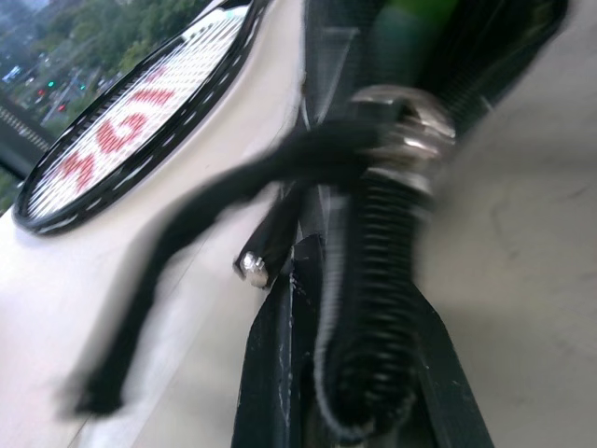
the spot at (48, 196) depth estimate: 372mm
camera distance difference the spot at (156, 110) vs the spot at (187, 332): 186mm
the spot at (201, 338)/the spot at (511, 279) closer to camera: The spot at (511, 279)
